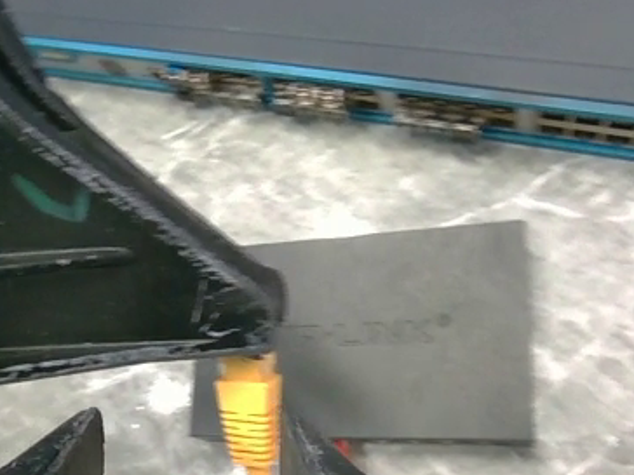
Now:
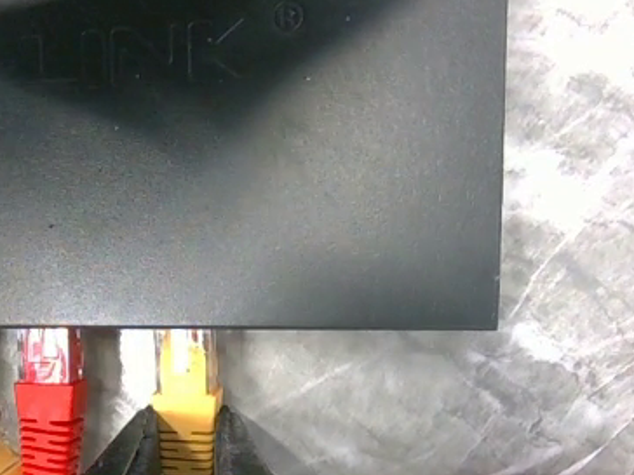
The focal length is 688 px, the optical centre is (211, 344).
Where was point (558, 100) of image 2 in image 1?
[554, 329]
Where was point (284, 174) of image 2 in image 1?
[429, 338]
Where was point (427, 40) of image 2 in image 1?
[491, 298]
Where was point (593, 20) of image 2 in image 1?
[572, 300]
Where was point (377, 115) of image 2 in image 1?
[468, 322]
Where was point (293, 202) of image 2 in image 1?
[431, 349]
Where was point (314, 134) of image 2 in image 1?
[443, 325]
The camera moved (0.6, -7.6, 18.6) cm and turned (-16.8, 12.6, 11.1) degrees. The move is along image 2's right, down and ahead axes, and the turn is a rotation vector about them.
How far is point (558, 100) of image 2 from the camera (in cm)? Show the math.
Same point in image 1: (554, 329)
Lens distortion: small
Corrected for the turn = (554, 329) rotated by (16.8, -12.6, -11.1) degrees = (368, 78)
Parallax in x = 368 − 558 = -190 px
Pixels from centre = 368 − 211 = 157 px
Depth = (focal length × move right − pixels from centre × move ahead) / parallax = (688 × 0.6 − 157 × 18.6) / (-190) = (412.8 − 2920.2) / (-190) = -2507.4 / (-190) = 13.2 cm
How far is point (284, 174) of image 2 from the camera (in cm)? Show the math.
Same point in image 1: (429, 338)
Lens distortion: small
Corrected for the turn = (429, 338) rotated by (16.8, -12.6, -11.1) degrees = (253, 106)
Parallax in y = 106 − 174 = -68 px
Pixels from centre = 106 − 344 = -238 px
Depth = (focal length × move down − pixels from centre × move ahead) / parallax = (688 × (-7.6) − (-238) × 18.6) / (-68) = (-5228.8 − (-4426.8)) / (-68) = -802 / (-68) = 11.8 cm
